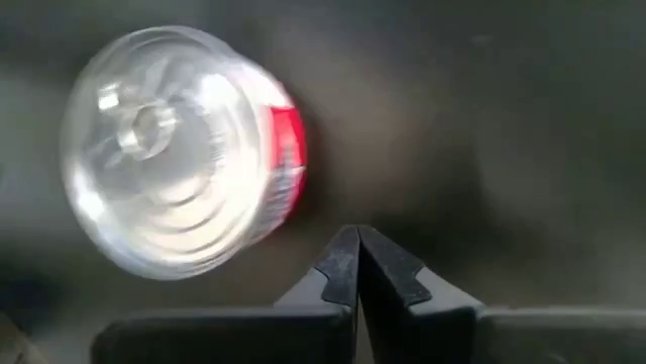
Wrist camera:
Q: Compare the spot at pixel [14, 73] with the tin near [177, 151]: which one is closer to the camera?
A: The tin near [177, 151], by the look of it.
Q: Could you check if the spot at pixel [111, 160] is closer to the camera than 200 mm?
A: yes
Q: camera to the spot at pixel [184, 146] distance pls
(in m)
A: Roughly 0.111 m.
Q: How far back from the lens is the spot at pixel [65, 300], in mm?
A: About 179 mm.
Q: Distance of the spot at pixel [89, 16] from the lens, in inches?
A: Roughly 6.2 in from the viewpoint.
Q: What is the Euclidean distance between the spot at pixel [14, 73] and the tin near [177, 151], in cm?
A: Approximately 13.9 cm.
